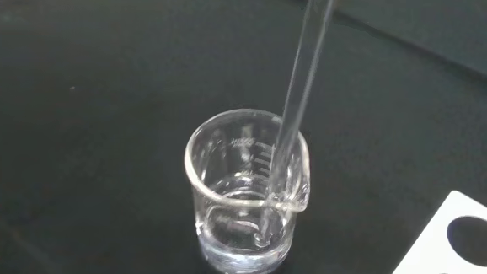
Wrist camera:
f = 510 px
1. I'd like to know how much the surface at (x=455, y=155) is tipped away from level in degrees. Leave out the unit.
0
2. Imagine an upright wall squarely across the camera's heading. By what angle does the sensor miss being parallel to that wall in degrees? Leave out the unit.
50
